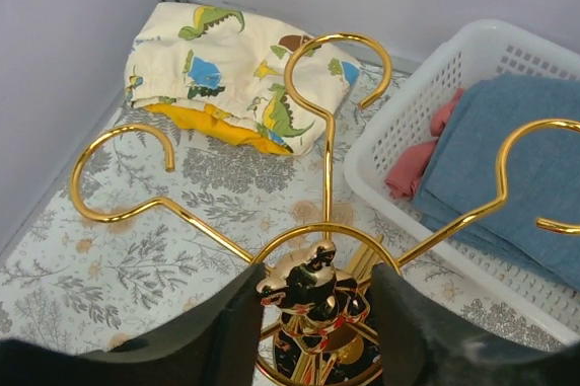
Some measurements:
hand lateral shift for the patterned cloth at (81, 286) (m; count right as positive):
-0.29
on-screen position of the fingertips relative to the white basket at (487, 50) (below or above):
below
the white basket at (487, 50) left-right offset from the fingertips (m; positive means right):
0.19
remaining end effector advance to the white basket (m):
0.36
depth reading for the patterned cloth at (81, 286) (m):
0.48
